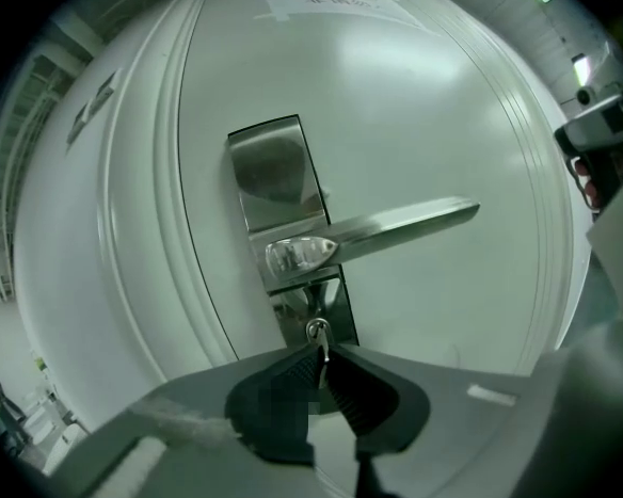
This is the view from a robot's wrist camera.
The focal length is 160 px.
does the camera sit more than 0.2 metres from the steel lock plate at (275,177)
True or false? False.
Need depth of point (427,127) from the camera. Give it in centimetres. Approx. 13.5 centimetres.
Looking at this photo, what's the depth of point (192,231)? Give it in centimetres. Approx. 12.7 centimetres.
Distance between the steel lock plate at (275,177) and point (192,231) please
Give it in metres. Approx. 0.089 metres.
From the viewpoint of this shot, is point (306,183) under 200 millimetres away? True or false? True.
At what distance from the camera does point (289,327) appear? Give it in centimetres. Approx. 13.2 centimetres.
